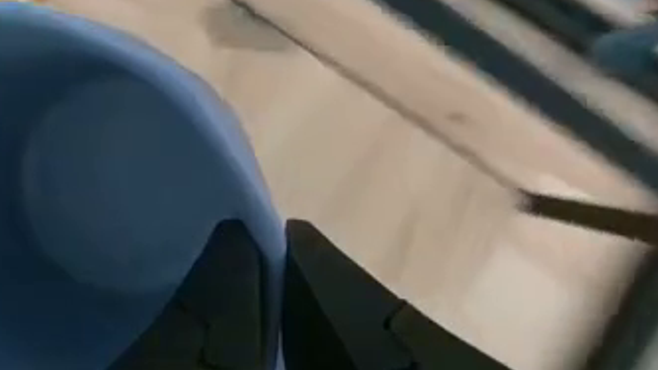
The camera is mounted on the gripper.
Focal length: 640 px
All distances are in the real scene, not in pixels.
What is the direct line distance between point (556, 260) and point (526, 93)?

approx 94 mm

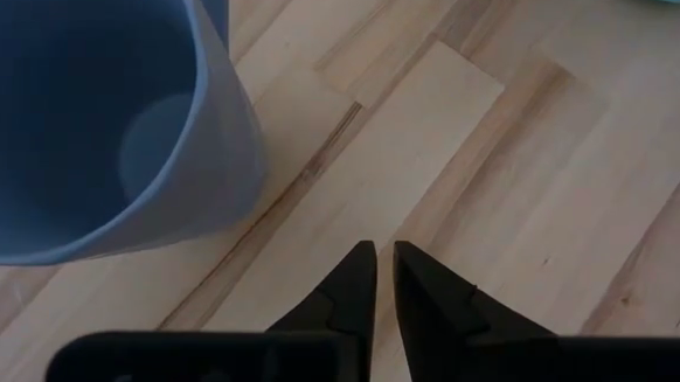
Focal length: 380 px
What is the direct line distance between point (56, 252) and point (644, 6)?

approx 260 mm

